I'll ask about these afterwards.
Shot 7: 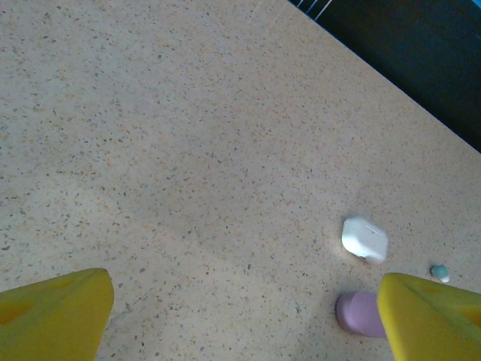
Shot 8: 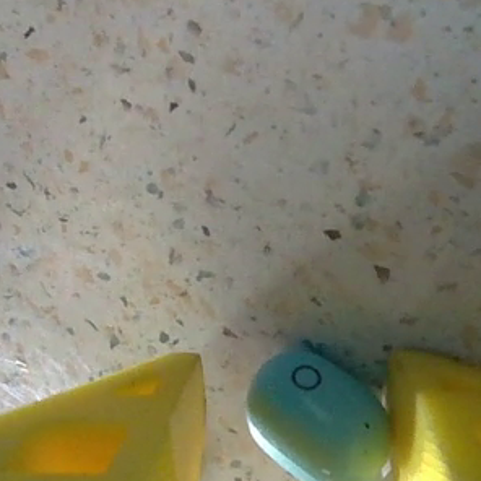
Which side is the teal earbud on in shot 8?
Right.
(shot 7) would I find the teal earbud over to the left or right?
Right.
